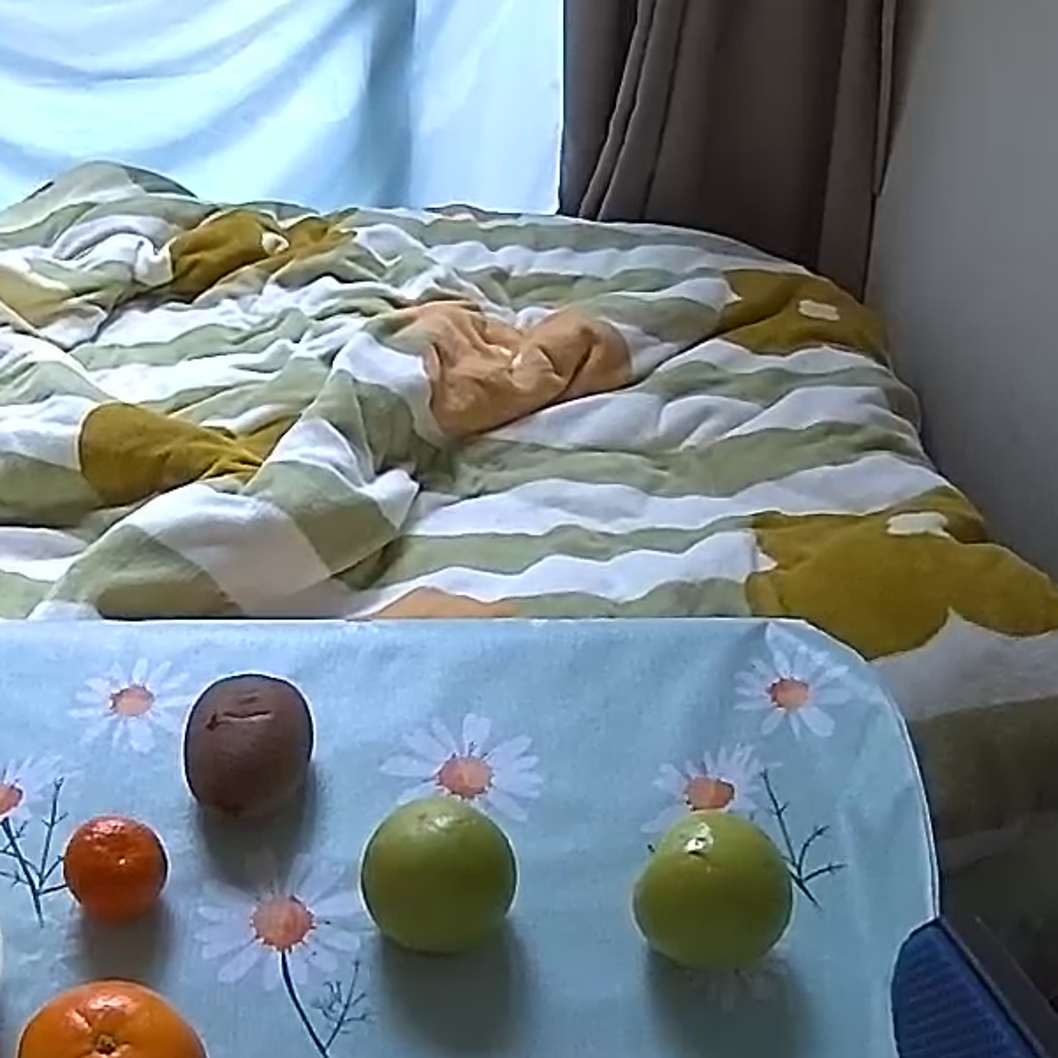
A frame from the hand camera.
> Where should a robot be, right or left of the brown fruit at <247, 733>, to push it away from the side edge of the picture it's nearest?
left
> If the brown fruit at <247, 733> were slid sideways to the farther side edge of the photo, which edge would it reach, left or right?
right
